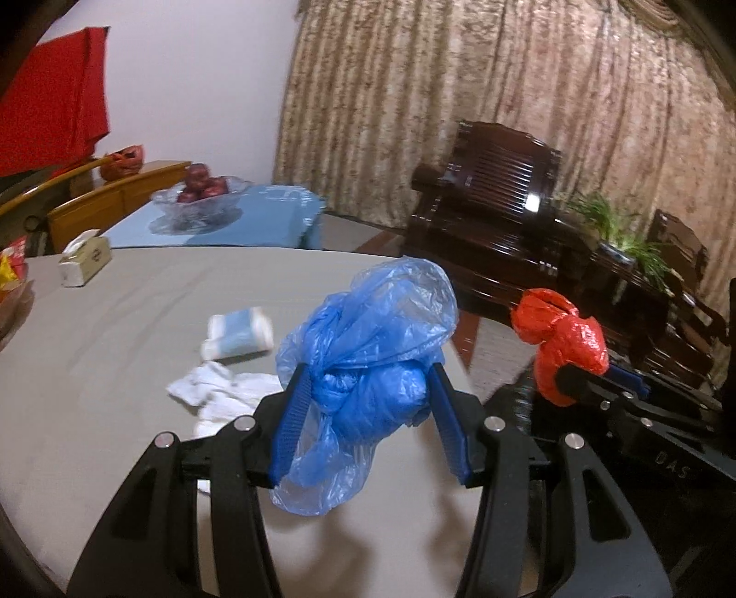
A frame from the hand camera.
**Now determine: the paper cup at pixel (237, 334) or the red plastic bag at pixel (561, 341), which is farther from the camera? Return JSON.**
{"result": "paper cup"}

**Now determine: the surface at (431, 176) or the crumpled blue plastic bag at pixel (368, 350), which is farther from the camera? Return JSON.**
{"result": "surface at (431, 176)"}

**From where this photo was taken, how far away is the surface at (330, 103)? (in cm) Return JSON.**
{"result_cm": 186.3}

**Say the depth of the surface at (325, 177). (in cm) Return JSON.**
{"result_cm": 219.1}

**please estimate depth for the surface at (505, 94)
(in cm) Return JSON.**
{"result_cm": 134.4}

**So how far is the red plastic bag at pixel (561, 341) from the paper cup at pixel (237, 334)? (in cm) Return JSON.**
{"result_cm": 28.7}

